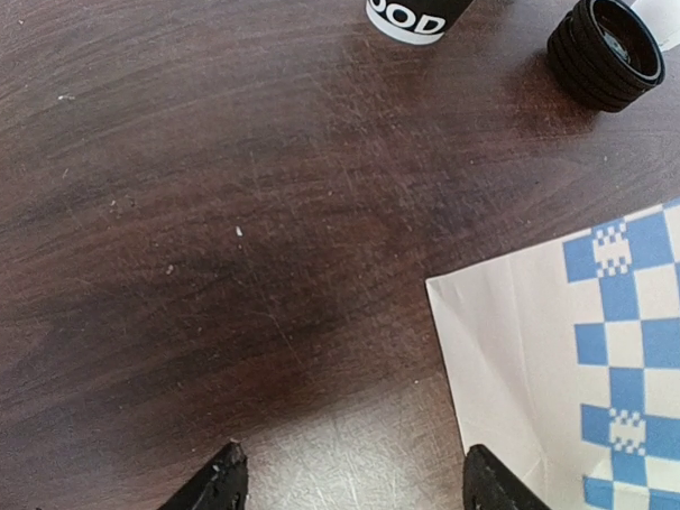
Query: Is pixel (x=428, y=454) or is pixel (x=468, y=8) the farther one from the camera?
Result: pixel (x=468, y=8)
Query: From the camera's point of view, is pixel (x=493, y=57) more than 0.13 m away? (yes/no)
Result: yes
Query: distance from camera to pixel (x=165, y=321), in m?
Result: 0.167 m
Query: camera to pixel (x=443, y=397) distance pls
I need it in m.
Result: 0.184 m
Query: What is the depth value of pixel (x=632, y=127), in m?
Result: 0.270 m
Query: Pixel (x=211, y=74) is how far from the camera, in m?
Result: 0.200 m
